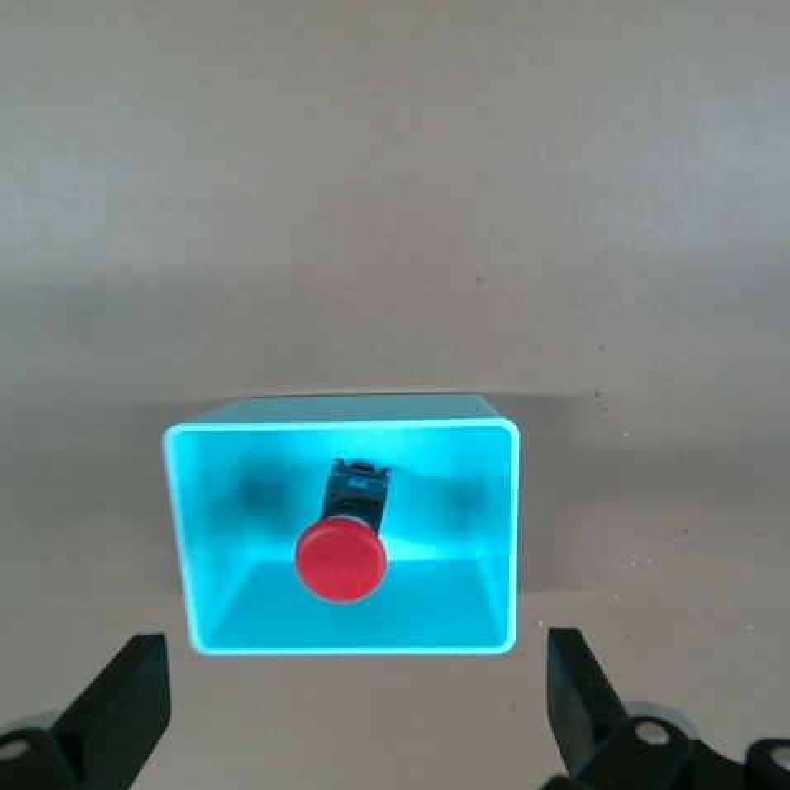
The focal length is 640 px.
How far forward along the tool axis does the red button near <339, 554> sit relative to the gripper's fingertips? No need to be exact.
94 mm
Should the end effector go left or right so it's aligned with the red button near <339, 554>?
Left
